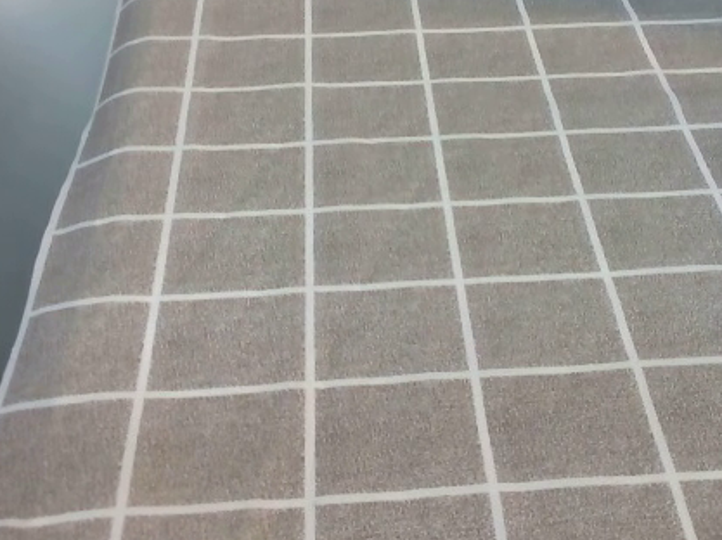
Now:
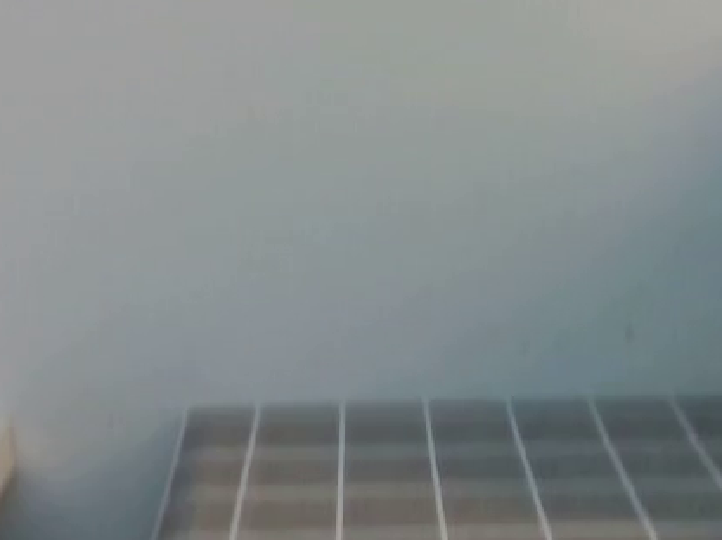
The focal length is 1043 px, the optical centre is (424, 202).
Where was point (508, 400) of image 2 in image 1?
out of view
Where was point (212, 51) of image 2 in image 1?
out of view
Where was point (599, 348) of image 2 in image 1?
out of view
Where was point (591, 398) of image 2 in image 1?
out of view
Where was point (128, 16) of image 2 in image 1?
out of view
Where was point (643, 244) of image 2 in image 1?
out of view
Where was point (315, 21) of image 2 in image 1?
out of view
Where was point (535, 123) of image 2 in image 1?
out of view
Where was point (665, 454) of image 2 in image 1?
out of view
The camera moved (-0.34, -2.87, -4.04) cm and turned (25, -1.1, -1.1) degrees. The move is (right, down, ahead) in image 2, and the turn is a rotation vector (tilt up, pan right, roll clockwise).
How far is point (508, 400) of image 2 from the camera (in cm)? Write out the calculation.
Match in image 1: out of view, so can't triangulate
Depth by eye ≈ 62.9 cm
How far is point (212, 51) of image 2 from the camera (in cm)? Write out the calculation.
Match in image 1: out of view, so can't triangulate
Depth by eye ≈ 55.2 cm
